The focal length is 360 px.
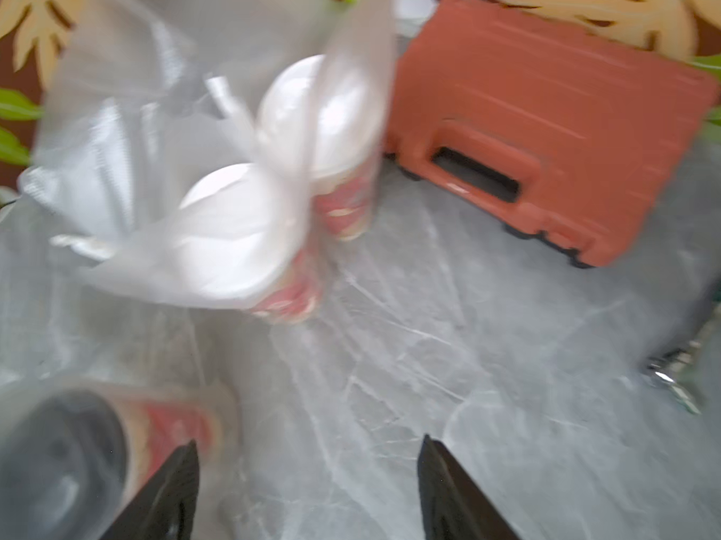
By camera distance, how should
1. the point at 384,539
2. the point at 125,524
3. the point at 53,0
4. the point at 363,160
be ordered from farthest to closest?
the point at 53,0, the point at 384,539, the point at 363,160, the point at 125,524

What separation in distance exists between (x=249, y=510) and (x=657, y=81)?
0.524 m

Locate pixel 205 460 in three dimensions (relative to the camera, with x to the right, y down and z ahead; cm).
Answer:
(-15.2, 17.3, 33.3)

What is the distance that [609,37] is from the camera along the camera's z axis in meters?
0.411

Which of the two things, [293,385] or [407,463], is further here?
[293,385]

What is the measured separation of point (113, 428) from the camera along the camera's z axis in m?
0.203

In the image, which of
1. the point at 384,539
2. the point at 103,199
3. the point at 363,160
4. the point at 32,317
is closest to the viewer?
the point at 103,199

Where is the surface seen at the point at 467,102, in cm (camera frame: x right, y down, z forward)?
(10.2, -15.5, 37.6)

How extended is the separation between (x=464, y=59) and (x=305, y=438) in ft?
1.292

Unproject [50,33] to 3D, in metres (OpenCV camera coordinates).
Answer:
(-0.457, -0.327, 0.450)

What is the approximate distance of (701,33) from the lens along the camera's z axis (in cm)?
37.6

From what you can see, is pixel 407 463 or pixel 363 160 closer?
pixel 363 160

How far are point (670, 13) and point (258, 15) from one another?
0.381m

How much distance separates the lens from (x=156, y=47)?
0.154 m

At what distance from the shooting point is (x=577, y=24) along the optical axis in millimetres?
414

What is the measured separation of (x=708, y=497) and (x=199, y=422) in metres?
0.414

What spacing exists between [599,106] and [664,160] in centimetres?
6.7

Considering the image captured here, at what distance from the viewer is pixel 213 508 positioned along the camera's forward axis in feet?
1.114

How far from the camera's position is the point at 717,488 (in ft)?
1.086

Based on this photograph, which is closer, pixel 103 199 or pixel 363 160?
pixel 103 199

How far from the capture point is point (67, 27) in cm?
46.8

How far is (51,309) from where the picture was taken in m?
0.409

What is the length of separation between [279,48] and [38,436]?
0.270 meters
